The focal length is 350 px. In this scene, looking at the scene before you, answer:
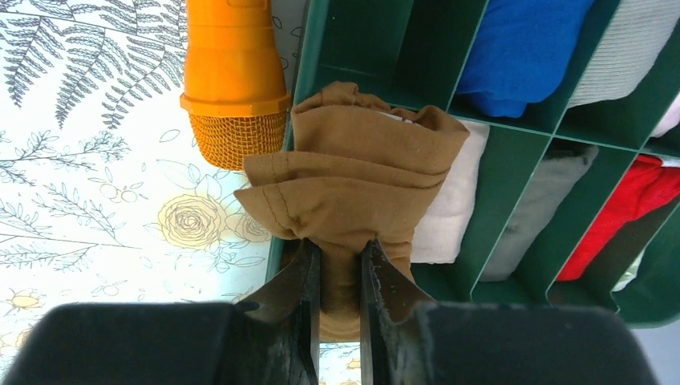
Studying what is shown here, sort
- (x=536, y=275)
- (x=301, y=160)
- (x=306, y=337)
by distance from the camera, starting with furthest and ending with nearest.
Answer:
1. (x=536, y=275)
2. (x=301, y=160)
3. (x=306, y=337)

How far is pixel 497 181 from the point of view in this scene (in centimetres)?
18.0

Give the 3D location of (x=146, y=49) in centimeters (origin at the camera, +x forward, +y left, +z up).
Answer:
(16.7, 9.6, 7.1)

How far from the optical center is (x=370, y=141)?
113 mm

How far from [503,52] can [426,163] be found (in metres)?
0.064

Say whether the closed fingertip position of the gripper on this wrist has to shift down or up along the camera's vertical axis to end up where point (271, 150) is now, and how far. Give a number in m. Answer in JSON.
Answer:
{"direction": "up", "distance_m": 0.040}

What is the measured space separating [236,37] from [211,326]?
0.134 meters

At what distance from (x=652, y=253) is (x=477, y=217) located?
18.6 centimetres

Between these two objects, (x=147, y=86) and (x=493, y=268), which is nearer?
(x=147, y=86)

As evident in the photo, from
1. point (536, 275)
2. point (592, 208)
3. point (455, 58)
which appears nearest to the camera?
point (455, 58)

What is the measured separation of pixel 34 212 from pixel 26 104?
0.063 meters

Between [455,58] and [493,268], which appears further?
[493,268]

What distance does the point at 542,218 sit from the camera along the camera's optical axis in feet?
0.680

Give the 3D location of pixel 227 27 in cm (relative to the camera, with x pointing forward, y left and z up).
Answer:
(13.6, 4.6, 6.7)

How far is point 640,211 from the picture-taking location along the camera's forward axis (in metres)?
0.208

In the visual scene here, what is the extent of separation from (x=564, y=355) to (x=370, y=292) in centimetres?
5.6

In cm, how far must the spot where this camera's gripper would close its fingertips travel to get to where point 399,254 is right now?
2.9

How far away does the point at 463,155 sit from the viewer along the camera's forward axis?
178 mm

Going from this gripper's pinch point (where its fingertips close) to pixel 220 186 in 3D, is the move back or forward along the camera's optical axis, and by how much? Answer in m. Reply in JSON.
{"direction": "forward", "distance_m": 0.062}

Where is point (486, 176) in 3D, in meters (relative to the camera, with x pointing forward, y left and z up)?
(0.187, -0.077, 0.011)

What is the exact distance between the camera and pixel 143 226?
213 mm

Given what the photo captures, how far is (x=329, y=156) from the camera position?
111mm

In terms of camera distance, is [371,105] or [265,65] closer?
[371,105]

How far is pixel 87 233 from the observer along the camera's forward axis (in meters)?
0.207

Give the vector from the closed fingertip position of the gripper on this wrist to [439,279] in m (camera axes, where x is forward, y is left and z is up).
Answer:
(0.067, -0.061, -0.034)

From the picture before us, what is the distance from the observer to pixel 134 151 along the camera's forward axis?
7.45 inches

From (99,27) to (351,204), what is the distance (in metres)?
0.147
